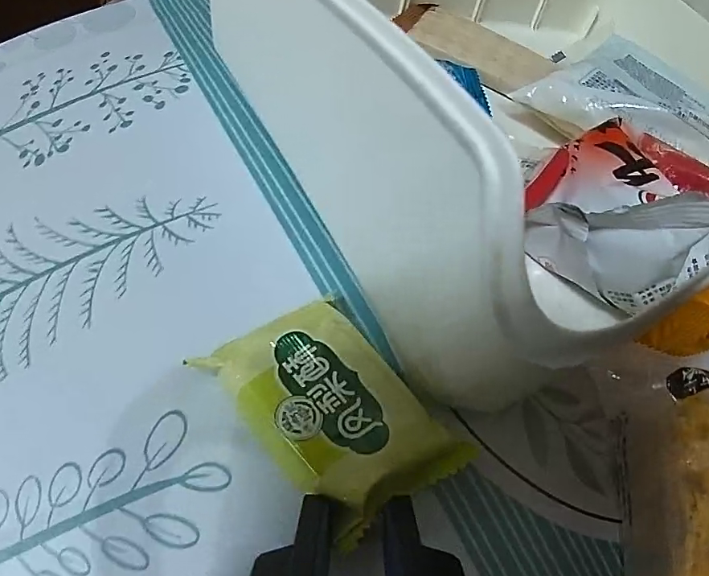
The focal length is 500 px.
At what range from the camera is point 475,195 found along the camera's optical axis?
0.277ft

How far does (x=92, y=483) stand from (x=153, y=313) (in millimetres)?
55

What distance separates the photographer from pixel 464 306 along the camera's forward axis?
0.336ft

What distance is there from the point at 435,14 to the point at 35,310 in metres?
0.26

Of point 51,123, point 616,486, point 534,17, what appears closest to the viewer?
point 616,486

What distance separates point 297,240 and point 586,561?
142mm

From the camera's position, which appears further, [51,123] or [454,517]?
[51,123]

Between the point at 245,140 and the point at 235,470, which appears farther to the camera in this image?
the point at 245,140

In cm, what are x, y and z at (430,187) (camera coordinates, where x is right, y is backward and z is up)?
(1.5, -9.9, 2.1)

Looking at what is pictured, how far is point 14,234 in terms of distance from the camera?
0.15m

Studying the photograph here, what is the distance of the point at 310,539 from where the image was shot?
0.09 metres

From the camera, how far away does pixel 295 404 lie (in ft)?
0.39

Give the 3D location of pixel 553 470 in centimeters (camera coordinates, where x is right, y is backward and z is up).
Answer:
(6.4, -14.0, -5.5)

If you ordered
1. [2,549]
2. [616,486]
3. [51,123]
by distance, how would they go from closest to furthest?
[2,549] < [616,486] < [51,123]

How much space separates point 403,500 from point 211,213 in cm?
11.7

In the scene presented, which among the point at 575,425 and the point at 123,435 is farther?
the point at 575,425

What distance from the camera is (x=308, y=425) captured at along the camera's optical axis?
0.12 meters

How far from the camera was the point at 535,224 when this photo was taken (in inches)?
6.70

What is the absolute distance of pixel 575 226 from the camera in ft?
0.50

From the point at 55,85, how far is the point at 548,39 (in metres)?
0.33

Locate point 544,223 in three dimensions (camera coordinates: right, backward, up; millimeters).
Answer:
(66, -165, 25)

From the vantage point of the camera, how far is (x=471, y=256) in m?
0.09

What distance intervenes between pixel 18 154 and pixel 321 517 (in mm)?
193
